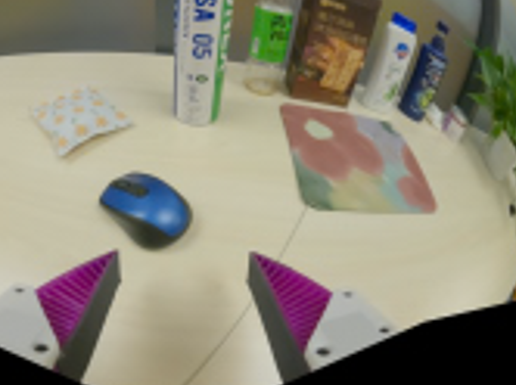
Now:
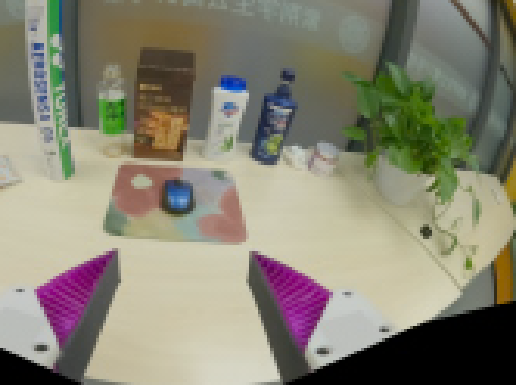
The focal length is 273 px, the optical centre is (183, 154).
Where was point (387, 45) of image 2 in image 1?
[484, 20]
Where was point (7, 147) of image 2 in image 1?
[93, 80]
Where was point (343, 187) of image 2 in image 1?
[468, 155]
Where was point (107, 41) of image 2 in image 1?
out of view
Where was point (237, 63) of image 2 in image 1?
hidden
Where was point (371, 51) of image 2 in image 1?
[474, 22]
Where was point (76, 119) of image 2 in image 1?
hidden
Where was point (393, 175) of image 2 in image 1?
[500, 149]
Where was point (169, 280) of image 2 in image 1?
[397, 268]
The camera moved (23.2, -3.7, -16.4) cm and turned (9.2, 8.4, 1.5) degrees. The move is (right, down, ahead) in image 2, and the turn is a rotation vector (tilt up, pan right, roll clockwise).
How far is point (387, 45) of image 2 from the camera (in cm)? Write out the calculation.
In image 1: (484, 20)
Lens distortion: too large to triangulate
Estimated depth ≈ 62.5 cm
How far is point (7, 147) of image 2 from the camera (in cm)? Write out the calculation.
In image 1: (93, 80)
Lens distortion: too large to triangulate
Estimated depth ≈ 60.3 cm
